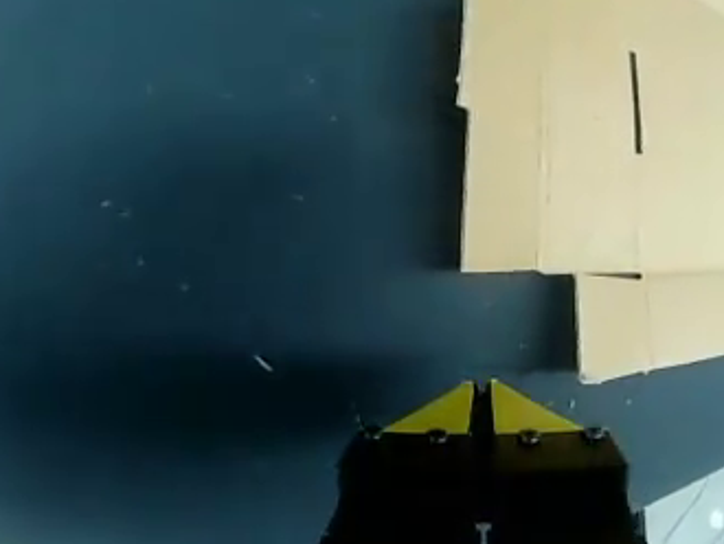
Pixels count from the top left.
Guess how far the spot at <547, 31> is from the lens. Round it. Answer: 0.14m or so.
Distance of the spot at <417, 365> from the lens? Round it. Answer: I'd estimate 0.14m.
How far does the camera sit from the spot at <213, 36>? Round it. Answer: It's roughly 0.13m from the lens.
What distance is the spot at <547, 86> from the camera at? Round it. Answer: About 0.14m.
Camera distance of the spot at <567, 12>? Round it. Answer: 0.14m from the camera.
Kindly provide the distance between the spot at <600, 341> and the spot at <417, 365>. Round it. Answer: Roughly 0.06m in a straight line.
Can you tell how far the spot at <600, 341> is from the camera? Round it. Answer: Estimated at 0.14m.
